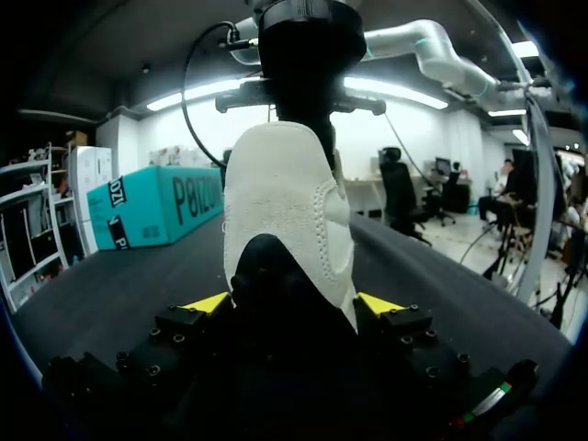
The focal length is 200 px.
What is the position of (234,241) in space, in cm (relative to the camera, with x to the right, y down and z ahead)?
(-2.6, 0.7, 8.3)

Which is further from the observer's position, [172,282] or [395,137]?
[395,137]

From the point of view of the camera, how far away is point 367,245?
0.799 feet

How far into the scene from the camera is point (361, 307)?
8.6 cm

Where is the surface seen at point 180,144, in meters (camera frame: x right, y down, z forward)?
(-2.024, -1.431, 2.804)

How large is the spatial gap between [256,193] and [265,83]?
0.106 m

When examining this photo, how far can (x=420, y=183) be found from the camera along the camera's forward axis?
115.78 inches

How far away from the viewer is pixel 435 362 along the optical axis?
0.038m

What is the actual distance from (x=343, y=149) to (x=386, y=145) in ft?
2.952

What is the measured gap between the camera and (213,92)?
2412 millimetres

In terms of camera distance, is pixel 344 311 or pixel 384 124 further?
pixel 384 124

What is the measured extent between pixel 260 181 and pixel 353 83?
11.814ft

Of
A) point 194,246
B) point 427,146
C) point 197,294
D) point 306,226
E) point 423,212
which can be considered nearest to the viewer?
point 306,226

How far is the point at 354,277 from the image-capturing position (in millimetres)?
173

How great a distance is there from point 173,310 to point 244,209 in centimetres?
5.6

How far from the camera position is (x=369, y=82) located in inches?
96.60

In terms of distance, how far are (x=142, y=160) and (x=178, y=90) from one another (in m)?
1.565

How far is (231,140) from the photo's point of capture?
9.286 feet

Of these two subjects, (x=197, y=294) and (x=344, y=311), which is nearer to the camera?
(x=344, y=311)

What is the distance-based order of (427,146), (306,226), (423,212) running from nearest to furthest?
(306,226) → (423,212) → (427,146)

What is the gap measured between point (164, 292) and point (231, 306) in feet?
0.393

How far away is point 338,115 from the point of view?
9.647 feet

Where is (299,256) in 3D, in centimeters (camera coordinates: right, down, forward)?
(0.2, 1.2, 7.7)
